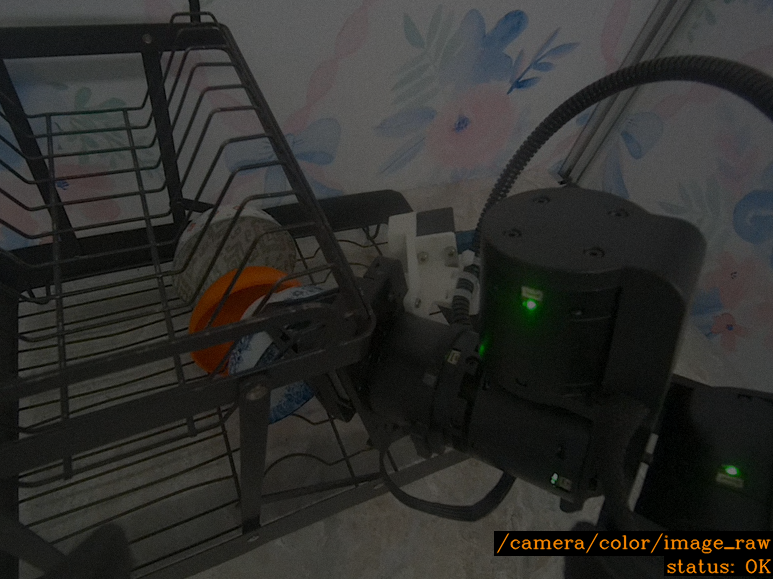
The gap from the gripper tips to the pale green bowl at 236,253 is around 327mm.
